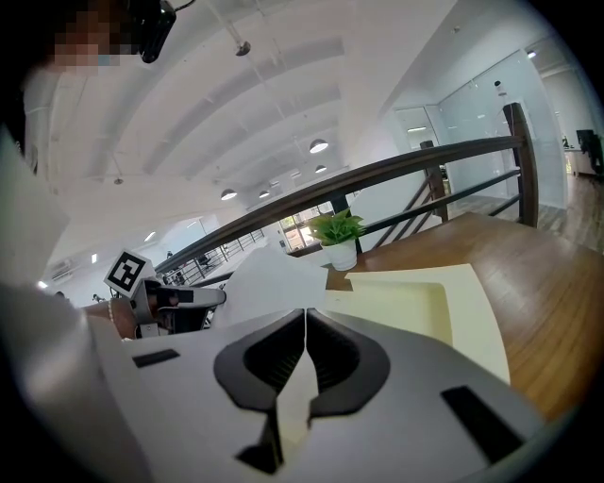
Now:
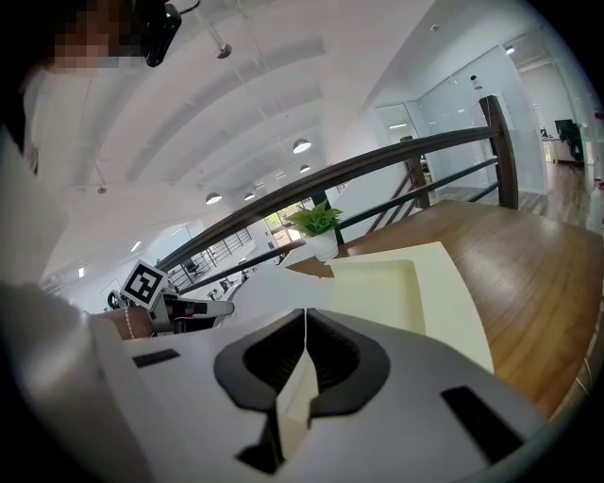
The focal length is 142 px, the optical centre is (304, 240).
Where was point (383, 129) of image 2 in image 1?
[402, 132]
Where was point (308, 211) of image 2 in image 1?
[326, 217]
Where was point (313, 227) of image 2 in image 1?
[333, 235]
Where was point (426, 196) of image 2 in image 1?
[444, 207]
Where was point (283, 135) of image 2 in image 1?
[300, 135]
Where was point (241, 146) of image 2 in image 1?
[258, 144]
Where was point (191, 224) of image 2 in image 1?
[205, 219]
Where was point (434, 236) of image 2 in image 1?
[459, 254]
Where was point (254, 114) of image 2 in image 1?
[272, 113]
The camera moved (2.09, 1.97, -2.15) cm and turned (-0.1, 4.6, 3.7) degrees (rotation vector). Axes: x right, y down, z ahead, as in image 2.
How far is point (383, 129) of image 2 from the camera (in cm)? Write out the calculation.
In image 1: (402, 132)
Lens distortion: too large to triangulate
Depth: about 242.0 cm
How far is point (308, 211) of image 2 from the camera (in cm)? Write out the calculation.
In image 1: (326, 217)
Lens distortion: small
Corrected for the turn = (326, 217) rotated by (0.1, -4.6, -3.7) degrees = (313, 216)
Shift in x = 313 - 308 = 5 px, too small to triangulate
Depth: about 41.7 cm
